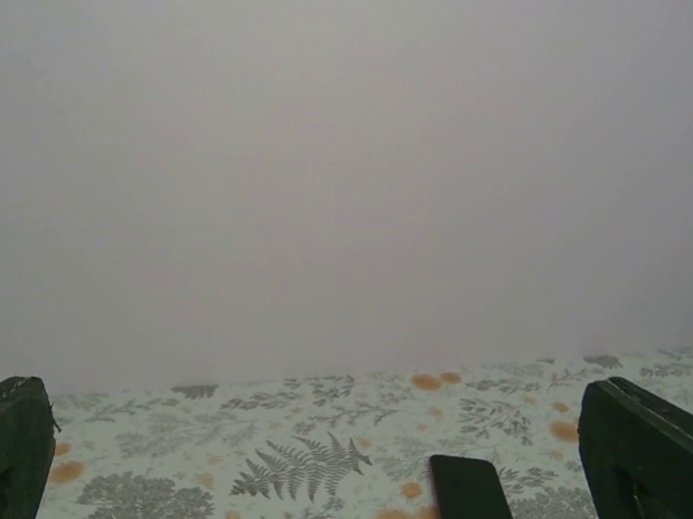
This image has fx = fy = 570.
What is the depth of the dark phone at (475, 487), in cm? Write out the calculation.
True span ≈ 7.2 cm
Opposite edges: (432, 487), (501, 487)
Apparent span = 501 - 432 = 69 px
Distance from the camera = focal length * true span / apparent span = 570 * 7.2 / 69 = 59.5 cm
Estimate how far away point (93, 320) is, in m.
0.68
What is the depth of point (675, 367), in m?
0.85
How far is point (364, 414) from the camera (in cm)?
69.5
